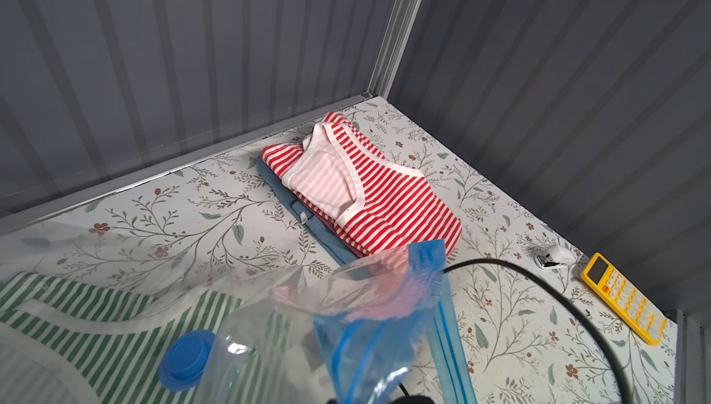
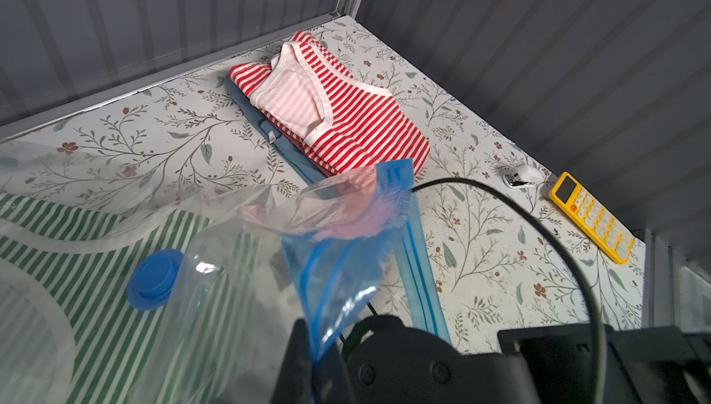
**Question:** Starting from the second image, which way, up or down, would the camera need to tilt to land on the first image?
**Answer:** up

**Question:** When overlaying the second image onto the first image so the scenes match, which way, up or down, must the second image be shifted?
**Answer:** down

